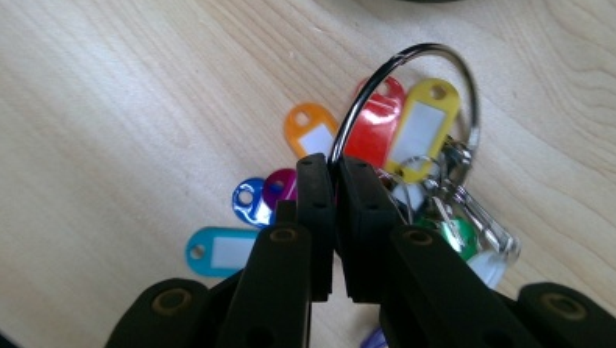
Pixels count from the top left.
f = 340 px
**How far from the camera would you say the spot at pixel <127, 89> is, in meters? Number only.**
0.145

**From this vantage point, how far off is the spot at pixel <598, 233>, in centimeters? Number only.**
16.7

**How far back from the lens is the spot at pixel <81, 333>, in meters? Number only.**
0.168

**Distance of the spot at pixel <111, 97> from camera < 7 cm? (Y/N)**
N

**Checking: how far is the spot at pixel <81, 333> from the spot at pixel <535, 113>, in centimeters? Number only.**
24.2

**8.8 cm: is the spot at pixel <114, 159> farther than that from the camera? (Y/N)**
Y

